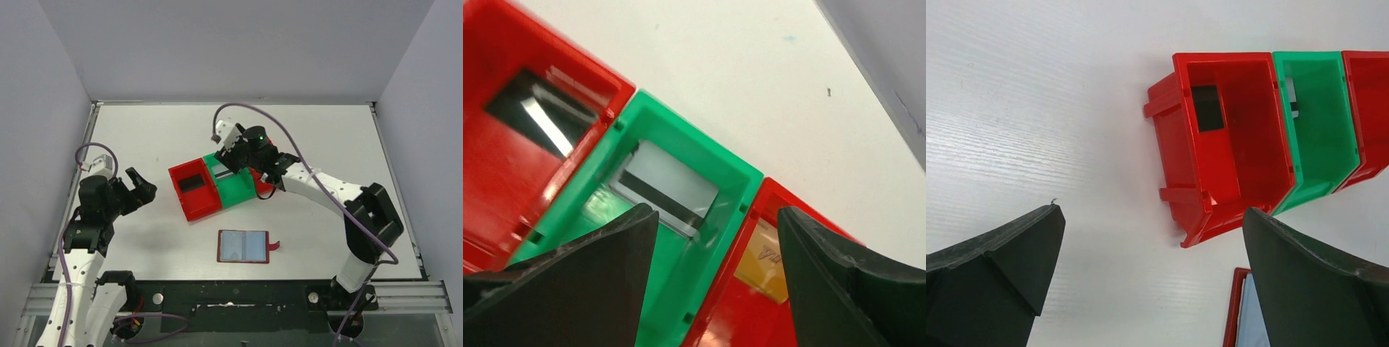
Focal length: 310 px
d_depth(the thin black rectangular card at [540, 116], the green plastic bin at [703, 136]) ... 0.04 metres
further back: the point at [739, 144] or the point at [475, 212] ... the point at [739, 144]
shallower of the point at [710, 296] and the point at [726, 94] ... the point at [710, 296]
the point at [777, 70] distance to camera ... 0.37 metres
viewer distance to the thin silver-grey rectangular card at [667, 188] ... 0.29 metres
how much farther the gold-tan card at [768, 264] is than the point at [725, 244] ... 0.07 metres
